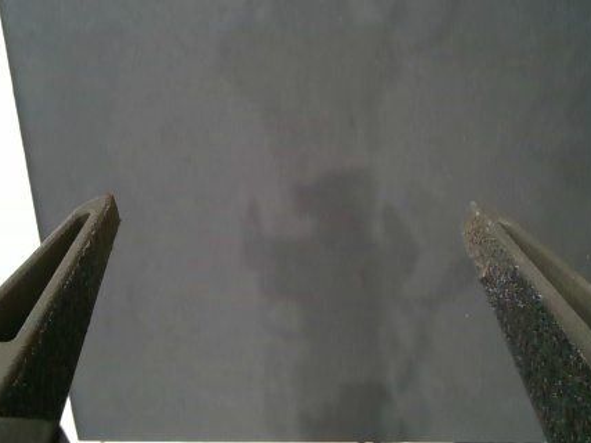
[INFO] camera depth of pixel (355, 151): 34.8 centimeters
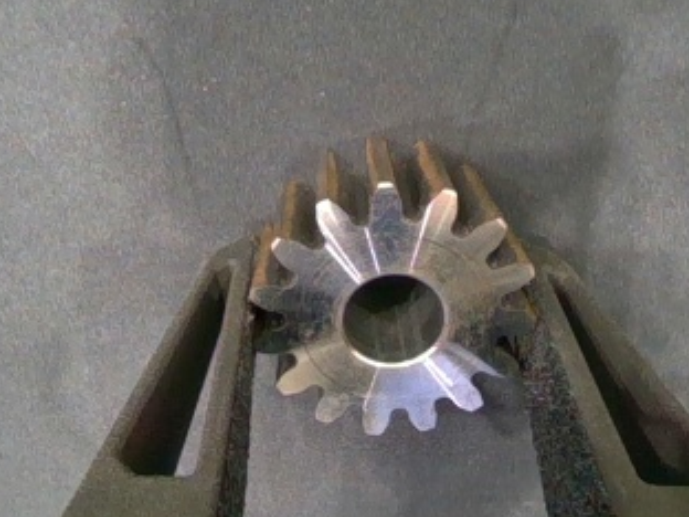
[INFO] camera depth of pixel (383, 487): 15.4 centimeters
